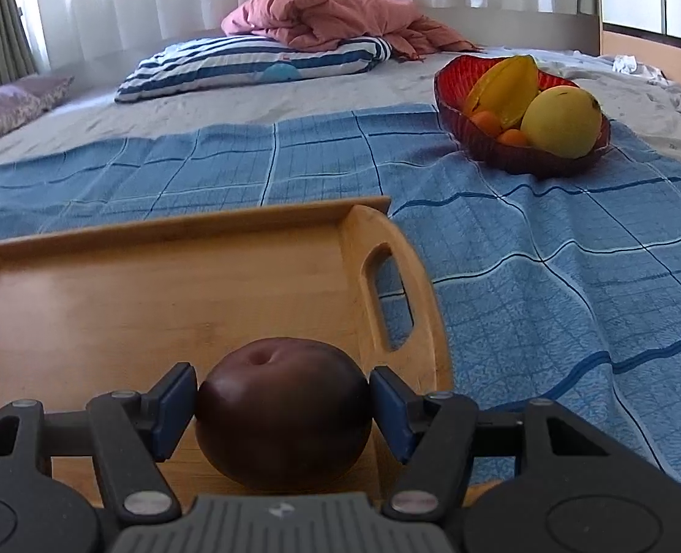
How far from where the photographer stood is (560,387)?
7.73 inches

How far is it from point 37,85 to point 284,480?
1.72m

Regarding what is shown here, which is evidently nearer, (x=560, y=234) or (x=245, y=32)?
(x=560, y=234)

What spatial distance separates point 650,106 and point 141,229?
0.86 metres

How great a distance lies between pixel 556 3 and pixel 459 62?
1349mm

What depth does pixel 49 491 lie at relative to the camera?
0.05 meters

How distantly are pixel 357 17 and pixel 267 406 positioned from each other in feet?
3.71

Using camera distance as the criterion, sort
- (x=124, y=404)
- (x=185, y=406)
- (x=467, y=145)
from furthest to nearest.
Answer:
(x=467, y=145)
(x=185, y=406)
(x=124, y=404)

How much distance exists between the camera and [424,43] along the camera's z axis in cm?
129.6

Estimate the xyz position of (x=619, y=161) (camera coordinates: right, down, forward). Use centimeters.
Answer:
(31.9, -12.4, 43.5)

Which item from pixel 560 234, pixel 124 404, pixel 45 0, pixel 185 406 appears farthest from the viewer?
pixel 45 0

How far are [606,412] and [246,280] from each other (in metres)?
0.22

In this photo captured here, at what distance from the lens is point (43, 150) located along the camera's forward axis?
724mm

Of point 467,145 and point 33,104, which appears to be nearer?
point 467,145

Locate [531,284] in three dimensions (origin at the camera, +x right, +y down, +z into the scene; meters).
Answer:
(0.117, 0.005, 0.263)

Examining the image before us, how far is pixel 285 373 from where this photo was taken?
12.6 centimetres

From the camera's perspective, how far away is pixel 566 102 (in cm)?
39.1

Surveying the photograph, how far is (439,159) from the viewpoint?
45.4 centimetres

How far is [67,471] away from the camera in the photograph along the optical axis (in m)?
0.15

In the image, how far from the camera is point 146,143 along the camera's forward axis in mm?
567

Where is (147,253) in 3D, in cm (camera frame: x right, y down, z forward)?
(-14.5, -1.7, 32.3)

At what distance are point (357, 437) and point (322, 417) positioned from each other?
15 mm

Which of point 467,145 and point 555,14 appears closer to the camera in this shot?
point 467,145
